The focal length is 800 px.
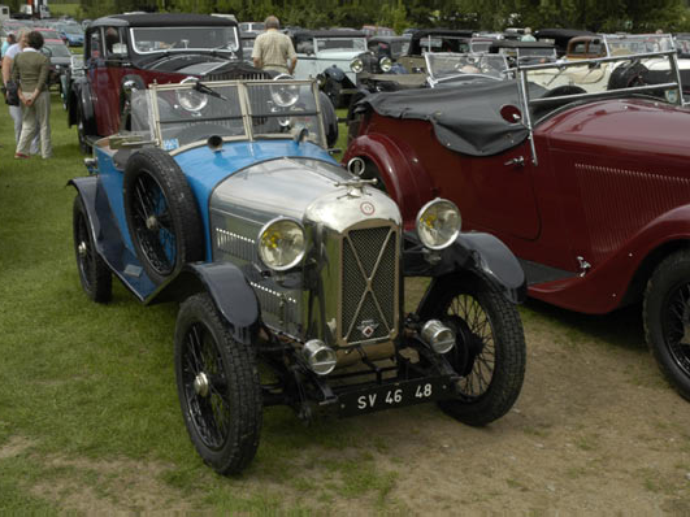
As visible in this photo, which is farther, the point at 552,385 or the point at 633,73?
the point at 633,73

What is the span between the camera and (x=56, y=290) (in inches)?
231

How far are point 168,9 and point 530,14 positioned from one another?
2353 cm

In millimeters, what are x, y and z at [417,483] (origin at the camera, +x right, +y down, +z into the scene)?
(308, 955, 3406)

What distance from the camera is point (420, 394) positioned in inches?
138

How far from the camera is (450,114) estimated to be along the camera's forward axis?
20.3ft

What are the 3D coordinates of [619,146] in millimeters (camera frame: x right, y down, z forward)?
(1637, -671, 4822)

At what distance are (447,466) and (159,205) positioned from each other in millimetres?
2130

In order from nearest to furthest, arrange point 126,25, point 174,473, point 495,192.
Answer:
point 174,473, point 495,192, point 126,25

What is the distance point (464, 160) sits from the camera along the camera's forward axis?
5906 millimetres

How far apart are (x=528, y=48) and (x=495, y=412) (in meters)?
14.2

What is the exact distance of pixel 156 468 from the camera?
11.5 feet

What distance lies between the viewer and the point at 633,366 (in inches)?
185

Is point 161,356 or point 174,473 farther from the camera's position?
point 161,356

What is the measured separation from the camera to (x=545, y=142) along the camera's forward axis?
527 centimetres

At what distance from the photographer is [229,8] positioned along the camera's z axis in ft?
165

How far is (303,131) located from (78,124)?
8.05 meters

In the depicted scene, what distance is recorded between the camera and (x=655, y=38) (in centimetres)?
1361

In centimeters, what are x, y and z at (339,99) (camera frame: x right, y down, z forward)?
(-11, -333, 1677)

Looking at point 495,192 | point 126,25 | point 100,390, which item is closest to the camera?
point 100,390

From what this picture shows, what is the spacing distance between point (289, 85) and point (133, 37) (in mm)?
6426

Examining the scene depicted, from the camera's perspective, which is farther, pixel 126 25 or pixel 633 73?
pixel 126 25

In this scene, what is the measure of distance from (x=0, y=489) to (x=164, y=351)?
161cm
